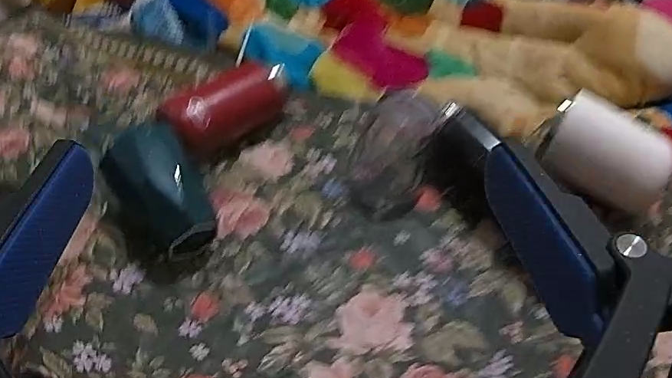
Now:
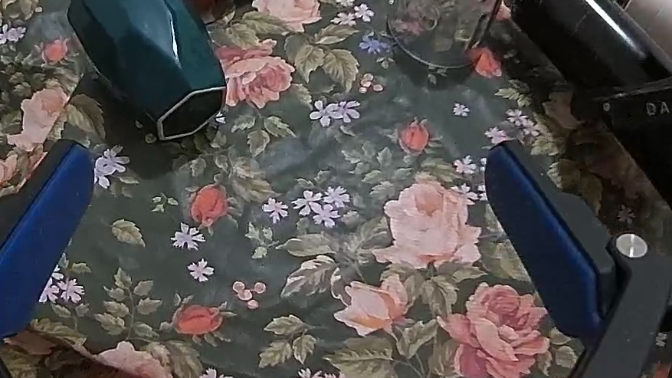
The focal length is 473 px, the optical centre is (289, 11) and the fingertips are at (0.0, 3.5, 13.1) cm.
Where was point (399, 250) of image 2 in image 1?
[347, 340]
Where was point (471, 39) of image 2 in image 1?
[411, 183]
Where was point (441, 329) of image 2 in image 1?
out of view
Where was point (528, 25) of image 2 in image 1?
[460, 168]
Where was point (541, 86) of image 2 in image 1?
[474, 213]
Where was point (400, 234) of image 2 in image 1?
[348, 328]
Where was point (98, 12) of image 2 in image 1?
[120, 164]
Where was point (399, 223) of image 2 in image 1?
[348, 321]
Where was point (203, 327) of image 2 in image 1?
out of view
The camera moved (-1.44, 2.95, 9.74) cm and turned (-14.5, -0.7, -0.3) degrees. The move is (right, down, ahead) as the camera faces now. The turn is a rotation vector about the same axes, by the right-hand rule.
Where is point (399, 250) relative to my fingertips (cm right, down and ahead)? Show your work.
In image 1: (347, 340)
Lens distortion: too large to triangulate
Estimated depth ≈ 21.8 cm
Right of the camera ≈ 5.7 cm
Down from the camera ≈ 12.4 cm
From the fingertips = (right, down, depth) - fingertips = (5.7, 12.4, 21.8) - (0.0, 3.5, 13.1) = (5.7, 8.9, 8.7) cm
If I closed now, would that point be between the fingertips? no
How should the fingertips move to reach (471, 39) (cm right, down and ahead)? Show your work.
In image 1: (411, 183)
Lens distortion: large, but it has little effect on this depth
Corrected for the turn = (411, 183) rotated by (14.5, 0.7, 0.3) degrees = (410, 57)
Parallax in x = 410 - 471 = -61 px
Pixels from centre = 410 - 289 = 121 px
Depth = (focal length × move right - pixels from centre × move ahead) / parallax = (473 × (-1.44) - 121 × 9.74) / (-61) = (-681.12 - 1178.54) / (-61) = -1859.66 / (-61) = 30.5 cm
Right of the camera ≈ 12.4 cm
Down from the camera ≈ 1.9 cm
From the fingertips = (right, down, depth) - fingertips = (12.4, 1.9, 30.5) - (0.0, 3.5, 13.1) = (12.4, -1.6, 17.4) cm
If I closed now, would that point be between the fingertips? no
